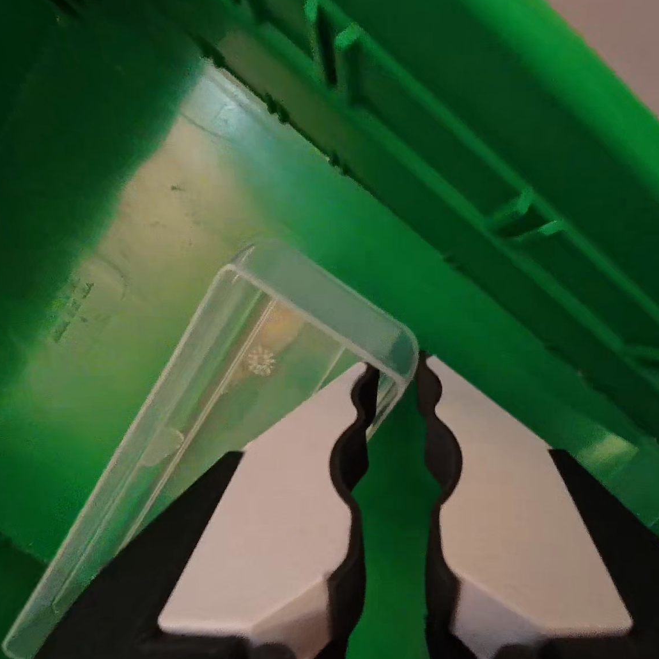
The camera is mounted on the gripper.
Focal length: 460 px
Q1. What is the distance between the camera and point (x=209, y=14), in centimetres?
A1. Approximately 12.7 cm.

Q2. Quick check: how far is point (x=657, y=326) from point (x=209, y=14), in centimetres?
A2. Around 12.2 cm.

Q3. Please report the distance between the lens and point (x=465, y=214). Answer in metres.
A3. Depth: 0.111 m.

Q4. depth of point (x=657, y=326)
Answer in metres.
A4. About 0.085 m.

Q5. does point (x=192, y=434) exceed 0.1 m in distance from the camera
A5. Yes.

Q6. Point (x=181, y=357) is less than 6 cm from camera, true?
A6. No.

